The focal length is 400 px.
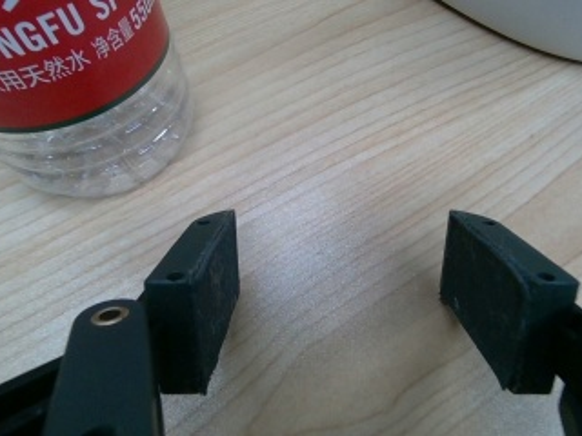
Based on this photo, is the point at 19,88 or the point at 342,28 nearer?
the point at 19,88

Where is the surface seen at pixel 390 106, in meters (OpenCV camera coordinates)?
(0.036, -0.041, 0.141)

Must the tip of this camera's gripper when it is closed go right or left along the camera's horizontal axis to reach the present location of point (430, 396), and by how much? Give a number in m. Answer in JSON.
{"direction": "right", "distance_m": 0.019}

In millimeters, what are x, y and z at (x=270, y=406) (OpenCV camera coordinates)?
(-5, 44, 93)

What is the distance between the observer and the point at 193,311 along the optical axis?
0.07 m

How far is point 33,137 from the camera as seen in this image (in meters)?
0.10

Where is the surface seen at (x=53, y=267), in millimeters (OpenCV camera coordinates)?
(-69, 15, 115)

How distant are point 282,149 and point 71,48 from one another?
0.07 metres

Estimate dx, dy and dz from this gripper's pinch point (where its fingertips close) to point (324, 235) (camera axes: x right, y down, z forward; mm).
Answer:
(-4, -1, 4)

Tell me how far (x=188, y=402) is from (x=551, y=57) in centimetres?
17.5

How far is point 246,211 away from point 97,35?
2.33 inches

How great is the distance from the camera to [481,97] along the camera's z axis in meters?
0.14

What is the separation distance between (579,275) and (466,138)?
5.4 cm

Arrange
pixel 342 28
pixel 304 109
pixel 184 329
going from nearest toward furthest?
pixel 184 329 → pixel 304 109 → pixel 342 28

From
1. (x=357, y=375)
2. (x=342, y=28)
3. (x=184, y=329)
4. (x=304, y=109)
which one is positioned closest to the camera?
(x=184, y=329)

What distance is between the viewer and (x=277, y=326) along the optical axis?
4.04 inches

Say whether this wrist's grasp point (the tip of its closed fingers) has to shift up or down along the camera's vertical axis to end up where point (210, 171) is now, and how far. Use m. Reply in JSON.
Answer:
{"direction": "up", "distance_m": 0.022}

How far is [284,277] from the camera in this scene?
0.11 metres

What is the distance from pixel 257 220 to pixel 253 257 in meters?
0.01

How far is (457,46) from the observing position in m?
0.16

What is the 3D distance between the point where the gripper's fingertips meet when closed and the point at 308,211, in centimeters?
1.4

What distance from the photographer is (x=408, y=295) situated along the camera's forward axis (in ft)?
0.34

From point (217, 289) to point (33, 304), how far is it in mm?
64

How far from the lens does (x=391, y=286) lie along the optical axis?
10.6 centimetres

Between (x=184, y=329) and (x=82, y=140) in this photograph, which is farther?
(x=82, y=140)

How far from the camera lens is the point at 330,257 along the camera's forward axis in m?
0.11
